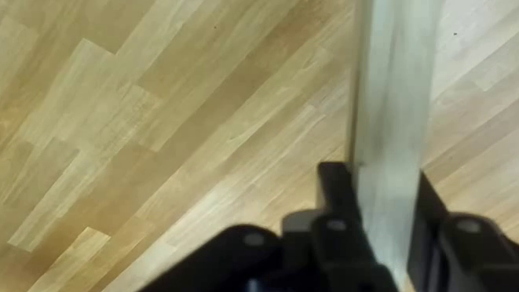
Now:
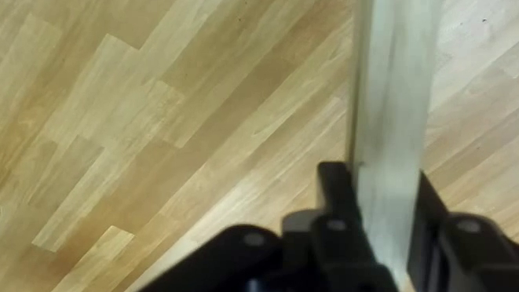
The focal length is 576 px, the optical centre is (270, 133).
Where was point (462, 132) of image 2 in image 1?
[435, 142]
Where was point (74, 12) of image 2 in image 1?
[51, 16]
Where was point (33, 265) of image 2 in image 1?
[9, 265]
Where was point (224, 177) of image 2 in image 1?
[200, 182]
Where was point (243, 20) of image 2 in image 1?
[218, 28]
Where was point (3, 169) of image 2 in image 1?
out of view
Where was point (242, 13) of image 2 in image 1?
[217, 21]
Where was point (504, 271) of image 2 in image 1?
on the gripper
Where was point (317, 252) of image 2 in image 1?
on the gripper
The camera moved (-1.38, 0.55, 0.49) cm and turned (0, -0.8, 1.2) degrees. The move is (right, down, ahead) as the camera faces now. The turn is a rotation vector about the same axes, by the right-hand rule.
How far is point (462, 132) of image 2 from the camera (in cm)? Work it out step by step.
In image 1: (435, 142)
Lens distortion: small
Without the rotation = (435, 142) rotated by (0, 0.8, -1.2) degrees = (444, 138)
Parallax in x = 444 - 462 = -18 px
Pixels from centre = 444 - 270 = 174 px
Depth = (focal length * move right - pixels from centre * move ahead) / parallax = (576 * (-1.38) - 174 * 0.49) / (-18) = (-794.88 - 85.26) / (-18) = -880.14 / (-18) = 48.9 cm
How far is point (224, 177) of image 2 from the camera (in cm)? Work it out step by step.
In image 1: (200, 182)
Lens distortion: small
Without the rotation = (200, 182) rotated by (0, 0.8, -1.2) degrees = (209, 183)
Parallax in x = 209 - 224 = -15 px
Pixels from centre = 209 - 270 = -61 px
Depth = (focal length * move right - pixels from centre * move ahead) / parallax = (576 * (-1.38) - (-61) * 0.49) / (-15) = (-794.88 - (-29.89)) / (-15) = -764.99 / (-15) = 51.0 cm
